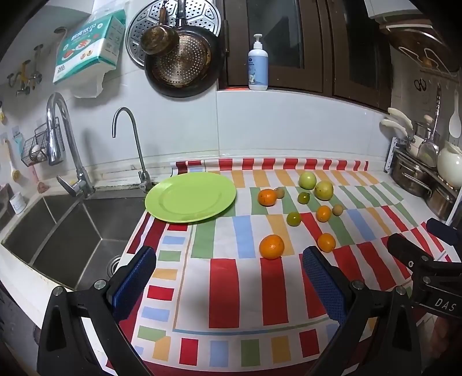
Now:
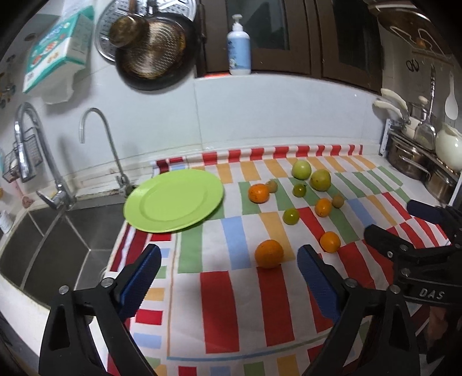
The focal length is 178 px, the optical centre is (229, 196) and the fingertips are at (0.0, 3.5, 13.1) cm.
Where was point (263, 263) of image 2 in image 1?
[266, 255]
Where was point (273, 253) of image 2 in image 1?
[275, 247]
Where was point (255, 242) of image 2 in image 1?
[260, 237]
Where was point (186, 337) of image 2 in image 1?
[192, 313]
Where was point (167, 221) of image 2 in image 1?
[184, 214]
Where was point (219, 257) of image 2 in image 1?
[229, 247]
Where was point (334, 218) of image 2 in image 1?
[333, 224]
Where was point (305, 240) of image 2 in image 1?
[306, 241]
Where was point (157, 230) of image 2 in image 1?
[175, 220]
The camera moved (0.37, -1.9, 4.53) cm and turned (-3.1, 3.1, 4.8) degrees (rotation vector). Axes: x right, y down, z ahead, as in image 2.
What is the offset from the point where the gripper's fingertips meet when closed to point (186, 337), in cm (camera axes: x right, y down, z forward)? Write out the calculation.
Match in image 1: (192, 313)
Lens distortion: too large to triangulate
Estimated depth: about 15.9 cm
Right of the camera: about -5.0 cm
Down from the camera: about 16.7 cm
From the fingertips = (right, down, depth) - fingertips = (-5.0, 16.7, 15.9) - (0.0, 3.5, 13.1) = (-5.0, 13.2, 2.8) cm
If I closed now, would that point be between the fingertips? no
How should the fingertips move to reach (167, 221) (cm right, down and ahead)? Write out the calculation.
Match in image 1: (184, 214)
Lens distortion: too large to triangulate
Estimated depth: about 31.2 cm
Right of the camera: about -11.4 cm
Down from the camera: about 4.7 cm
From the fingertips = (right, down, depth) - fingertips = (-11.4, 4.7, 31.2) - (0.0, 3.5, 13.1) = (-11.4, 1.2, 18.1) cm
If I closed now, would that point be between the fingertips? no
